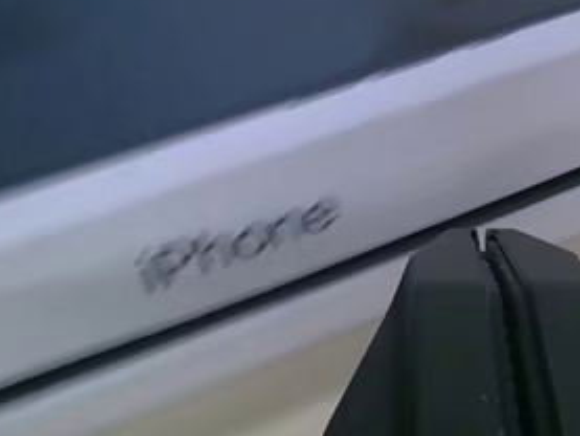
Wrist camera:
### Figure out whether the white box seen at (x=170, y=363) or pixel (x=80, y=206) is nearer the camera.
pixel (x=80, y=206)

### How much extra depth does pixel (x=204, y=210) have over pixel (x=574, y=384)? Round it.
5 centimeters

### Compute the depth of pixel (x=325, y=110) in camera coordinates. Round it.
11 centimeters

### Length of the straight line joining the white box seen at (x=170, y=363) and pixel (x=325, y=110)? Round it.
5 centimeters

